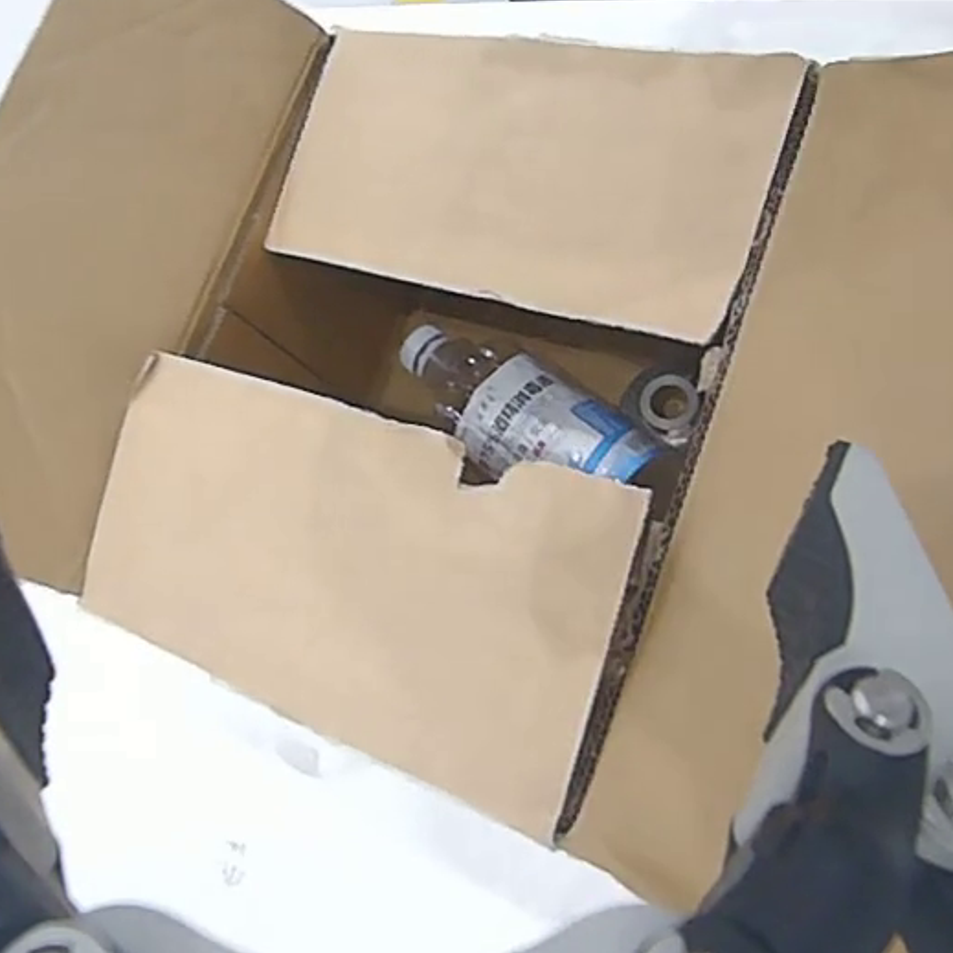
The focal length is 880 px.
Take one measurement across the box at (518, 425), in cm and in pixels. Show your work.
Real span ≈ 31.1 cm
Opposite edges: (478, 807), (560, 44)
Span in pixels = √((560 - 478)² + (807 - 44)²) = 767 px
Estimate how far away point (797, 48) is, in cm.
51.2
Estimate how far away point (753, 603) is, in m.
0.267
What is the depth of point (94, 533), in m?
0.397
